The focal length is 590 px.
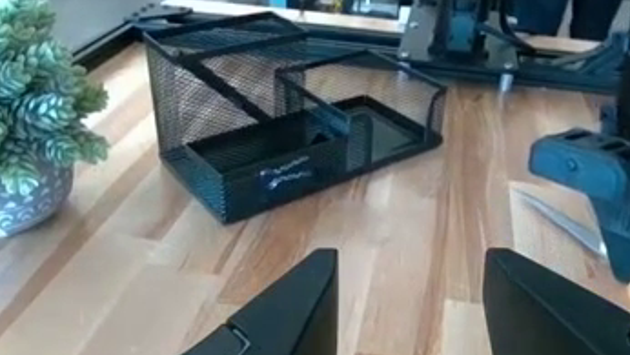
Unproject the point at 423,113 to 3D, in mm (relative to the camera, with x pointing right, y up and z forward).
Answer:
(101, 59, 542)

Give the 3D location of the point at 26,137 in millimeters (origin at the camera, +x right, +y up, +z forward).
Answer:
(-154, 21, 330)

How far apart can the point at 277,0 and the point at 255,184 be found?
141.7 centimetres

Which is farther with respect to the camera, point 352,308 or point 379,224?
point 379,224

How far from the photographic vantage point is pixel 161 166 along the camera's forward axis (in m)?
0.457

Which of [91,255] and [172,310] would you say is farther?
[91,255]

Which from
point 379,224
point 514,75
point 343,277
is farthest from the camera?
point 514,75

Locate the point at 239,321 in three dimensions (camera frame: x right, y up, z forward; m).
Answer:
(-0.009, -0.018, 0.075)

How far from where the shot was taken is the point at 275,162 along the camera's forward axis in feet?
1.319

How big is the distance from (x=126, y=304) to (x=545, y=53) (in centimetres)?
49.7

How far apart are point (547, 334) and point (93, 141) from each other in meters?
0.328

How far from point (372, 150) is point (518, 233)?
0.407 ft

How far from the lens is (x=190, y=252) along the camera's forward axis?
14.64 inches

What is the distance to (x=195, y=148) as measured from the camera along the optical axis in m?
0.427

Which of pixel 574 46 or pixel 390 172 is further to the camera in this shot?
pixel 574 46

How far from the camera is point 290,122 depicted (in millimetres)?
461

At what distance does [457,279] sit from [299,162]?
135 mm

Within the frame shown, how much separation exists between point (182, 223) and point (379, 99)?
0.250 meters

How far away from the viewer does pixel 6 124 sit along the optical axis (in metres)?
0.319

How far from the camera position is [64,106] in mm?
326

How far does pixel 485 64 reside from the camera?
1.977 feet

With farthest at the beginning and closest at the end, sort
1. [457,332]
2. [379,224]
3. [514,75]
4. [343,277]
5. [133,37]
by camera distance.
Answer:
1. [133,37]
2. [514,75]
3. [379,224]
4. [343,277]
5. [457,332]

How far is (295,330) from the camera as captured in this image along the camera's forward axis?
7.2 centimetres
